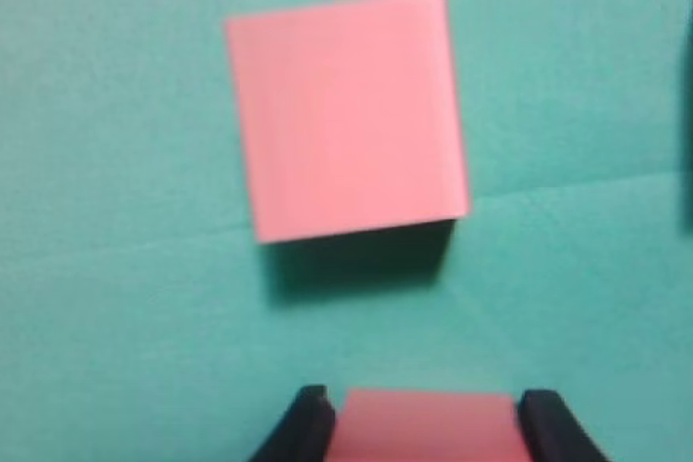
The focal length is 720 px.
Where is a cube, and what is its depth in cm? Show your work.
Pixel: (344, 82)
Endpoints: (334, 3), (365, 230)
Apparent size = sqrt((365 - 334)^2 + (230 - 3)^2) = 229 px
Actual size ≈ 3.0 cm
Depth = focal length * actual size / apparent size = 720 * 3.0 / 229 = 9.4 cm
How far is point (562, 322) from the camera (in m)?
0.127
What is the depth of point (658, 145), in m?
0.123
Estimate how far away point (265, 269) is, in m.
0.125
